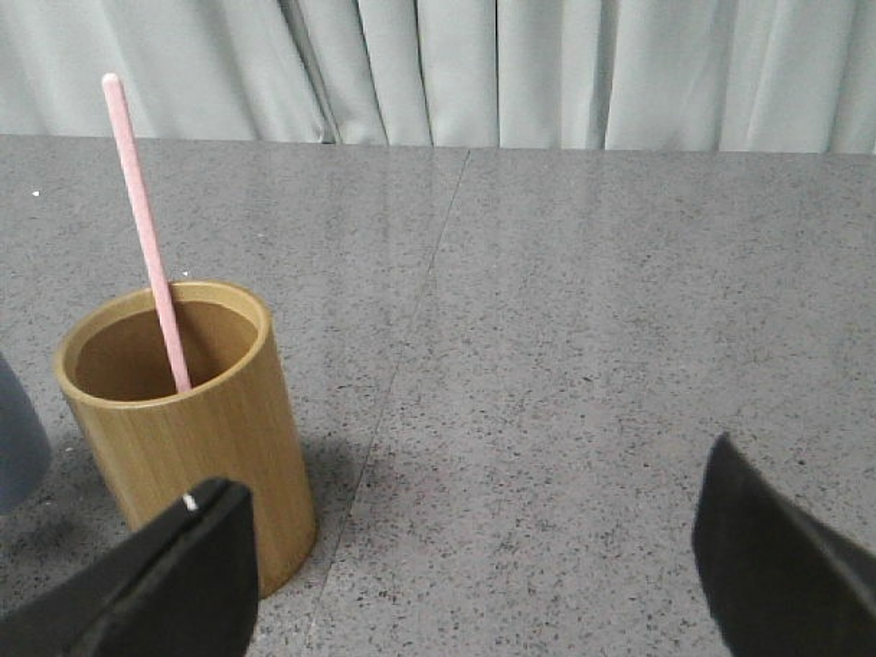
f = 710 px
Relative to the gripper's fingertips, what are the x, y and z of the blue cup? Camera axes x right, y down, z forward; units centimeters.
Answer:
(-19.2, 1.6, 19.6)
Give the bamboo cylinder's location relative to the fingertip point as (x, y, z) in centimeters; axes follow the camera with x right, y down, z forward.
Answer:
(-11.2, 0.9, 14.5)
